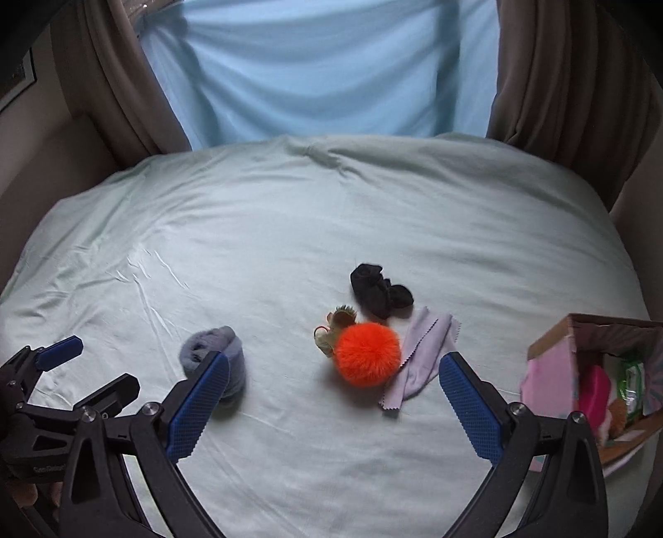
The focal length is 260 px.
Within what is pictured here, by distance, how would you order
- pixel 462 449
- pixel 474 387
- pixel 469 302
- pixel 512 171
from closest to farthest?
1. pixel 474 387
2. pixel 462 449
3. pixel 469 302
4. pixel 512 171

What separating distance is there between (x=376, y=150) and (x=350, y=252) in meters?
0.268

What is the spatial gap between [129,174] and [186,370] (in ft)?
3.099

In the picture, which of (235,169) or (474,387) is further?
(235,169)

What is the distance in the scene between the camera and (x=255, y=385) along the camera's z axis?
0.287 m

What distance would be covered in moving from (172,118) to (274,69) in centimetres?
47.2

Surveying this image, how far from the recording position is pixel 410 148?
0.469 meters

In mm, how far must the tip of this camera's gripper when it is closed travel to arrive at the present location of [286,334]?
205

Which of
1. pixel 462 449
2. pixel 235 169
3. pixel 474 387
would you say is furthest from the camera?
pixel 235 169

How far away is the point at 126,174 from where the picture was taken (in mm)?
693

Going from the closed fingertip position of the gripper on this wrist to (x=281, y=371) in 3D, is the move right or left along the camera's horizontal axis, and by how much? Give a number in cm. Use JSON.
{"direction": "left", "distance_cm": 6.3}

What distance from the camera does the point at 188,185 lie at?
1.899ft

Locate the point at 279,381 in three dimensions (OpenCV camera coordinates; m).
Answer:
(-0.064, 0.121, 0.288)

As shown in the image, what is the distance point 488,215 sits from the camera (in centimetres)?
38.7

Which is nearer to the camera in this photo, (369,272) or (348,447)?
(348,447)

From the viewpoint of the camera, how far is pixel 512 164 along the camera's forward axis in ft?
1.357

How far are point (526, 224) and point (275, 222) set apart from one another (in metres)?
0.478

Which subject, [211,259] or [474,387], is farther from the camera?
[211,259]

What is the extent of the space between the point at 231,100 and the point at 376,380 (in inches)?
40.82

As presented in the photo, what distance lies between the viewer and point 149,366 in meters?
0.308

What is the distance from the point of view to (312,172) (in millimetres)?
517

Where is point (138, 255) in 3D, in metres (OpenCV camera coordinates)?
(-0.445, -0.064, 0.456)

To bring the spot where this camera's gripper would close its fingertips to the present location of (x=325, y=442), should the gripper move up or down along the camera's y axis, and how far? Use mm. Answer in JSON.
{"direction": "down", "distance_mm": 142}

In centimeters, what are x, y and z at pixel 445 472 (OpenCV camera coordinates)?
(12.7, 21.2, 20.0)

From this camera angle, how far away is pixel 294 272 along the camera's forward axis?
375 mm

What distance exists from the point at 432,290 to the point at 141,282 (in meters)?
0.531

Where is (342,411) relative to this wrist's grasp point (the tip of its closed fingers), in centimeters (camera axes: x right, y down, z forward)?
(1.1, 10.9, 13.2)
